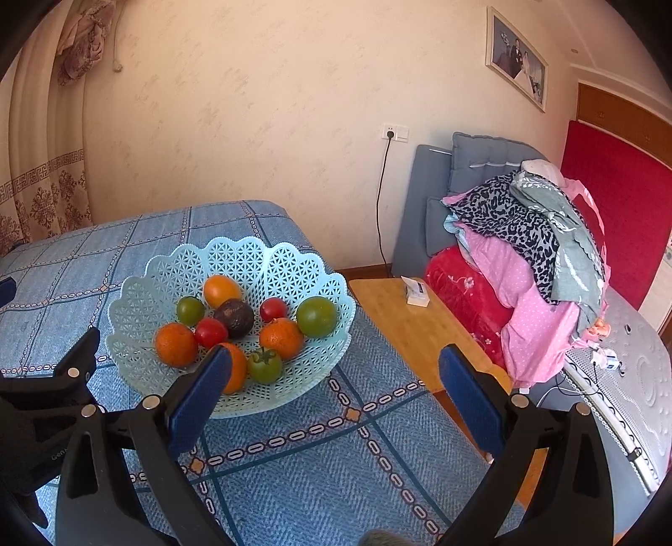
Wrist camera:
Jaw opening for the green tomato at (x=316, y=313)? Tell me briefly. Around 33 mm, I'd say.
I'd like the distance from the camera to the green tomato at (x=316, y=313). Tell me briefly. Close to 201 mm.
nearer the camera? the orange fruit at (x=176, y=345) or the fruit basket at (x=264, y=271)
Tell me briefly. The orange fruit, by the look of it.
